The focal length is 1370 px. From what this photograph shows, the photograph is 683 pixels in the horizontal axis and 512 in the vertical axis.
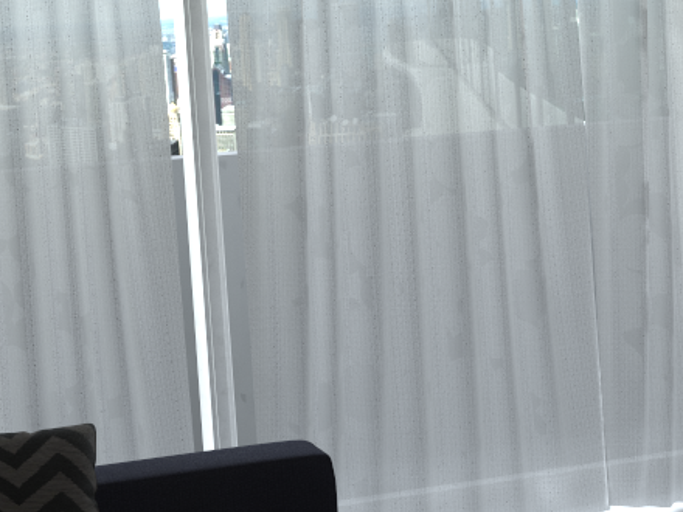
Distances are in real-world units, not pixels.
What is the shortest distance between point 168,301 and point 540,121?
1.27 m

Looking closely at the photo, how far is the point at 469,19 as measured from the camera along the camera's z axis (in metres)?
4.15

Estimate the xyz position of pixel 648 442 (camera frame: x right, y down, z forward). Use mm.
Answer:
(944, 577, 4487)

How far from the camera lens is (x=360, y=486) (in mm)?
4125

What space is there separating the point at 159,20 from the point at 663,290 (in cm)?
180

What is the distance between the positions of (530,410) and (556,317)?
29 centimetres

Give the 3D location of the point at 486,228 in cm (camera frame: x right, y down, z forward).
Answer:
(43, -8, 421)

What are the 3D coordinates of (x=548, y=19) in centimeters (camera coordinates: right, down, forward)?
(63, -72, 424)

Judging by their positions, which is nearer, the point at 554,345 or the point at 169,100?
the point at 169,100

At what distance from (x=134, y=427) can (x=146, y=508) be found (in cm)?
63

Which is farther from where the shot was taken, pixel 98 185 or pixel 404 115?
pixel 404 115

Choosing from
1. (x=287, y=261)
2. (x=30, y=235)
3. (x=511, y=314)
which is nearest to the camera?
(x=30, y=235)

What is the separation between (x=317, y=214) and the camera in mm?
4021

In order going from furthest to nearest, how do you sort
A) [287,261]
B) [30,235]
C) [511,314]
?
[511,314], [287,261], [30,235]

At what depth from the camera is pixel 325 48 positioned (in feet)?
13.0

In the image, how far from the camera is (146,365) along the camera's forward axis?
3919 millimetres

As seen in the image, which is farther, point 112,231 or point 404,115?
point 404,115

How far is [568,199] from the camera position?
4.29 meters

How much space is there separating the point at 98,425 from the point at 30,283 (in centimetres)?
47

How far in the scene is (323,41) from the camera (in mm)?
3949

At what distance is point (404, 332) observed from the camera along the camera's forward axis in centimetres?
414

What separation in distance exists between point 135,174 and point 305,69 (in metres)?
0.59

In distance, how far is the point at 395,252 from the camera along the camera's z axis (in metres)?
4.12
